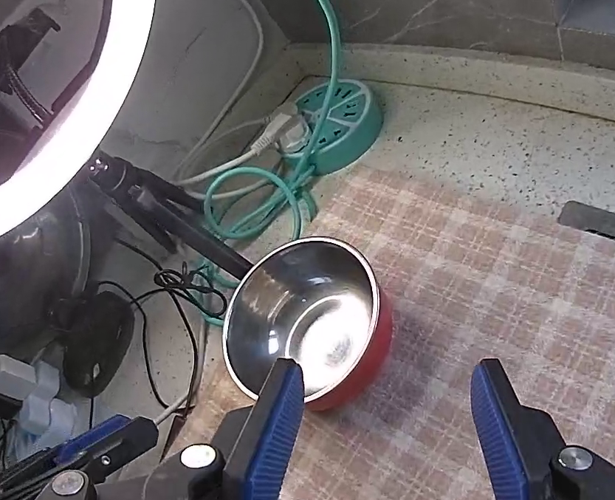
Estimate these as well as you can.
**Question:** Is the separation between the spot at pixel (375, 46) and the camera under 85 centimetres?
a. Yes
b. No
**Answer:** a. Yes

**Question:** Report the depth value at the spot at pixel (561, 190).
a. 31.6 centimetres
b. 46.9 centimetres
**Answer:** a. 31.6 centimetres

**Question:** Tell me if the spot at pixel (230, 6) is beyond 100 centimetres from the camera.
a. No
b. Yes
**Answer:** a. No

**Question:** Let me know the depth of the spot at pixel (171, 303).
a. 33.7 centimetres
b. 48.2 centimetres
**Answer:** b. 48.2 centimetres

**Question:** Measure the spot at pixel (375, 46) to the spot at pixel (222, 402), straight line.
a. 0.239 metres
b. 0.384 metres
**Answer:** b. 0.384 metres

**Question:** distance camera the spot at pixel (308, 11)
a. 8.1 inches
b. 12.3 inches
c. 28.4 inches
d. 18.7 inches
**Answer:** d. 18.7 inches

